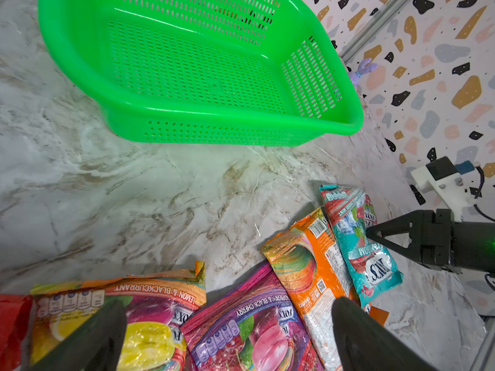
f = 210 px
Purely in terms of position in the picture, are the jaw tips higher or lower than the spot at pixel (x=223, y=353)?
Higher
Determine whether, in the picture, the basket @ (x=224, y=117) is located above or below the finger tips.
Above
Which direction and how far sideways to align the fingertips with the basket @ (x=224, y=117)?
Left 4 mm
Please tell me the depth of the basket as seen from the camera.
188 mm
